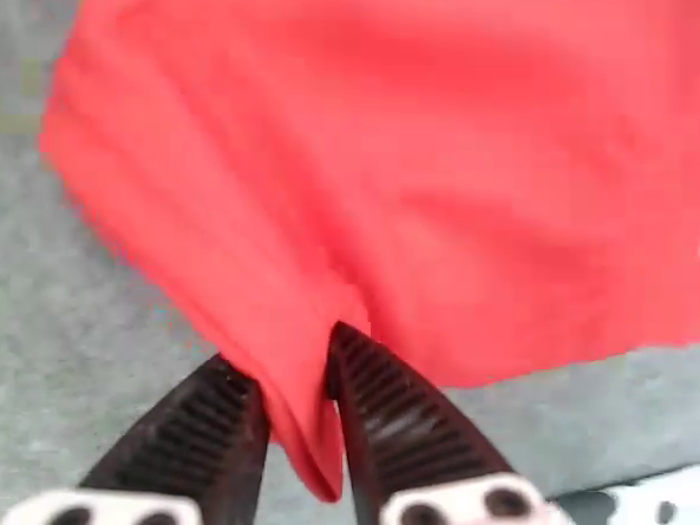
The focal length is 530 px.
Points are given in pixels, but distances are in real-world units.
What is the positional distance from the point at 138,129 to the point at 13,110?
3.6cm

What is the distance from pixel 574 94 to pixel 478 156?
2.9cm

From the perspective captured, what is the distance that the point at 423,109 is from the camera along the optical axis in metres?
0.14

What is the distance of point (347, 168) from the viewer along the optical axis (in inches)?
5.58

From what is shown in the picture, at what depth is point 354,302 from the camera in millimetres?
152

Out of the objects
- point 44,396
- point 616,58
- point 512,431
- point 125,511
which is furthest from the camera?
point 512,431

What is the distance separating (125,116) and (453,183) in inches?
3.34

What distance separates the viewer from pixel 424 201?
148 millimetres

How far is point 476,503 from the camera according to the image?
0.08 m

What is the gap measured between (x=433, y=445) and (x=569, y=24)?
108 millimetres

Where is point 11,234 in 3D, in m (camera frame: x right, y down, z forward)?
(-0.092, -0.008, 0.144)

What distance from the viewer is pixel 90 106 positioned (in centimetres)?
12.6

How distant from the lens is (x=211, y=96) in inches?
5.18

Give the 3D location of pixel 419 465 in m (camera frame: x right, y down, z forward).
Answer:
(0.011, 0.032, 0.086)

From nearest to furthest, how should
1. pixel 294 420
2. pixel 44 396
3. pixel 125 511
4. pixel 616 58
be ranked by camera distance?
1. pixel 125 511
2. pixel 294 420
3. pixel 616 58
4. pixel 44 396

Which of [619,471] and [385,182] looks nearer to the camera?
[385,182]

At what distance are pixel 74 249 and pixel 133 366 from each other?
40mm

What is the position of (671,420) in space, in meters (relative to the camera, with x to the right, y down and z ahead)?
(0.119, 0.059, 0.204)

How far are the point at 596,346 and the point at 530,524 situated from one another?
11.5cm

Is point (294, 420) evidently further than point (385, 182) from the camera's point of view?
No

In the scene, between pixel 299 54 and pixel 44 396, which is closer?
pixel 299 54

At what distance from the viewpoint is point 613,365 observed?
190 mm

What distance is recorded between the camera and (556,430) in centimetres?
19.8
